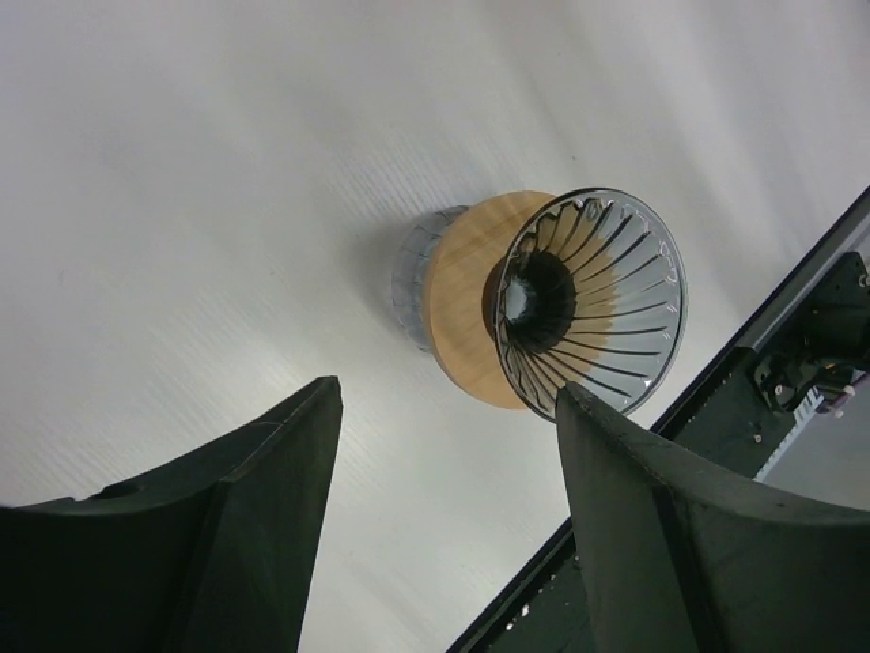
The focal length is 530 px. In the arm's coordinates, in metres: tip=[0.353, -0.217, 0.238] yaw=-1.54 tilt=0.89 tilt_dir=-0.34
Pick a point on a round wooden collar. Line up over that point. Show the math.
Round wooden collar: pixel (476, 244)
Where the gripper would land: (315, 338)
Offset right in the picture ~ 0.065 m
Offset up in the picture ~ 0.054 m
Picture right, in the arm's axes = (cos(yaw), sin(yaw)) = (cos(-1.54), sin(-1.54)) = (0.031, -1.000)
Picture up, in the arm's axes = (-sin(yaw), cos(yaw)) = (1.000, 0.031)
Move = offset right * picture right + offset up * picture up = 0.065 * (0.031, -1.000) + 0.054 * (1.000, 0.031) = (0.056, -0.063) m
Goal = tip + move = (0.353, -0.217) + (0.056, -0.063) = (0.409, -0.280) m
Length of the move = sqrt(0.056**2 + (-0.063)**2) = 0.084 m
Already lined up (within 0.02 m)? 0.084 >= 0.02, so no
